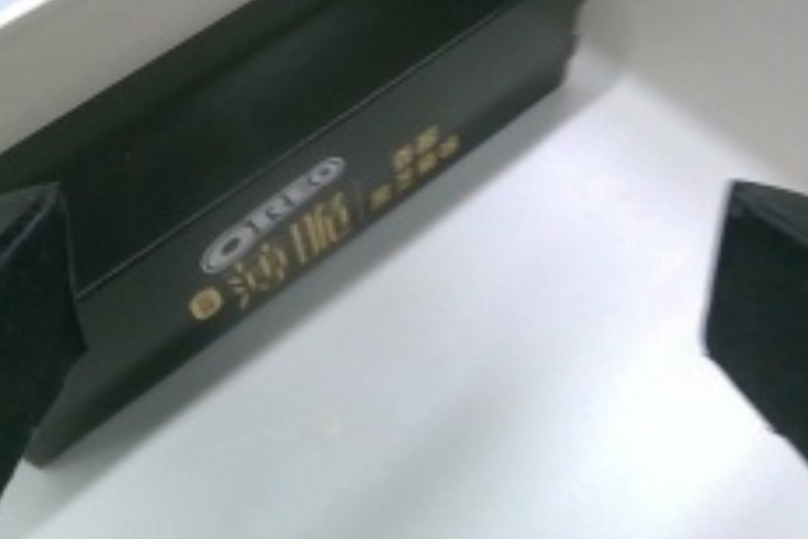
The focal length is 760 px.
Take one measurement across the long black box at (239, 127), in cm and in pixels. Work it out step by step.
Actual size ≈ 6.6 cm
Edge pixels: (182, 46), (327, 252)
Apparent size = √((327 − 182)² + (252 − 46)²) = 252 px
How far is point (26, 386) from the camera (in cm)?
8.6
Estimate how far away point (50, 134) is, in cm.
18.7
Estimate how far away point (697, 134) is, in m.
0.219
